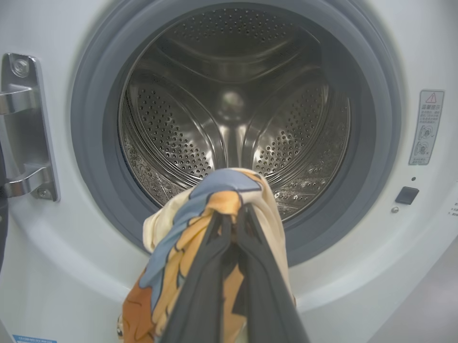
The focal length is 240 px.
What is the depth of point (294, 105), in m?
0.540
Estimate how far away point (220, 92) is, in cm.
50.0
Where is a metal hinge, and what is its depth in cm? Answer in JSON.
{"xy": [16, 104], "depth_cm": 17.4}
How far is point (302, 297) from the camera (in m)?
0.333
